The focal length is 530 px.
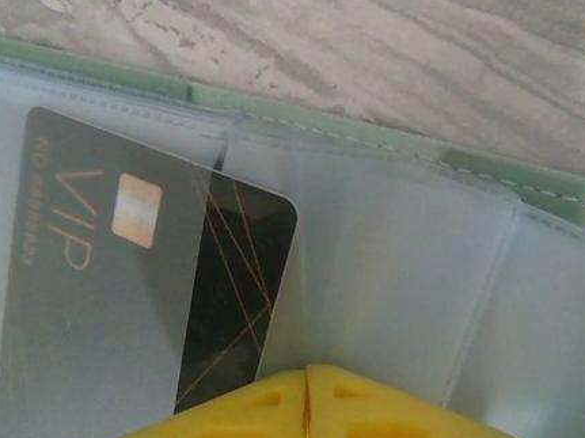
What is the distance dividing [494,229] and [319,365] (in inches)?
1.45

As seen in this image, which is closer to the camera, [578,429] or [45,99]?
[578,429]

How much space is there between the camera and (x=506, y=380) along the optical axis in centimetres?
8.6

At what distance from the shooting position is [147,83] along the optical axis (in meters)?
0.098

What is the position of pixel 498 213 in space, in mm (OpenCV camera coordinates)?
(32, -1, 81)

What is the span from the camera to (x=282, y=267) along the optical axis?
9.5cm

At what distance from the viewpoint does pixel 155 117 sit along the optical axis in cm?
9.8

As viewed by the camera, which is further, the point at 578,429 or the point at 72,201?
the point at 72,201

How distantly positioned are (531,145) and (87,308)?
90 mm

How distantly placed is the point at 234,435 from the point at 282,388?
0.012m

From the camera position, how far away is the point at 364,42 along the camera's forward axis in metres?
0.083

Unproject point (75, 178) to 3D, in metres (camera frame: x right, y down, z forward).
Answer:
(-0.043, -0.008, 0.106)

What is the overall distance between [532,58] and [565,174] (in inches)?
0.70

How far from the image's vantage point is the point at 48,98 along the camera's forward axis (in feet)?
0.345

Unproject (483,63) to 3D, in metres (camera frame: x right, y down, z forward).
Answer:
(0.029, -0.024, 0.078)

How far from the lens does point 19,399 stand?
0.124m

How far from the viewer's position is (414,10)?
0.262 feet

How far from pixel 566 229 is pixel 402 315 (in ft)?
0.095

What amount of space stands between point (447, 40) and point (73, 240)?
0.266 feet

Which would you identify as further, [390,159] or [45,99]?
[45,99]

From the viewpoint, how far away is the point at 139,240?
10.4cm
